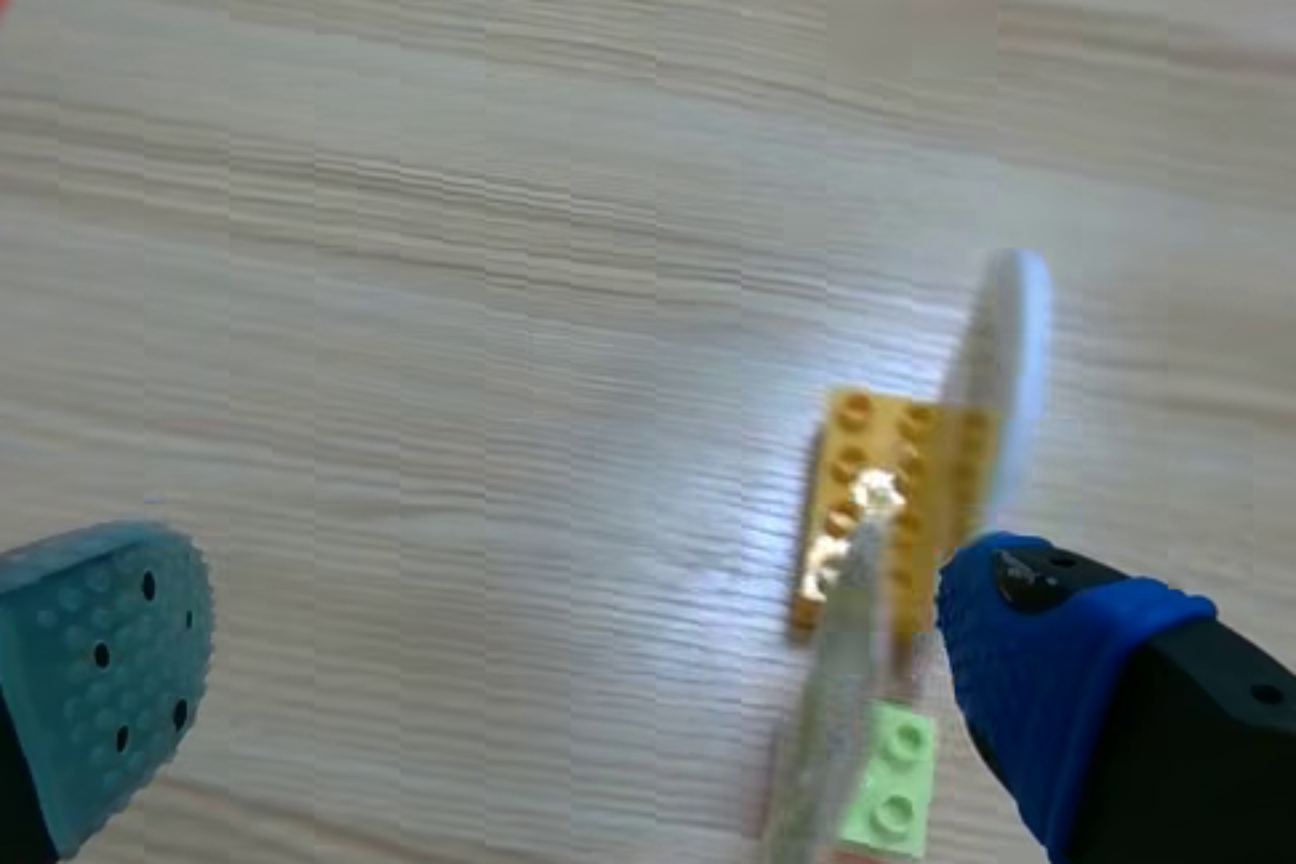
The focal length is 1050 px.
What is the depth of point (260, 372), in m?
0.312
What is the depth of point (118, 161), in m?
0.335
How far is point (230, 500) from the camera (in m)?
0.297
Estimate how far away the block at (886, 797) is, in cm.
25.1
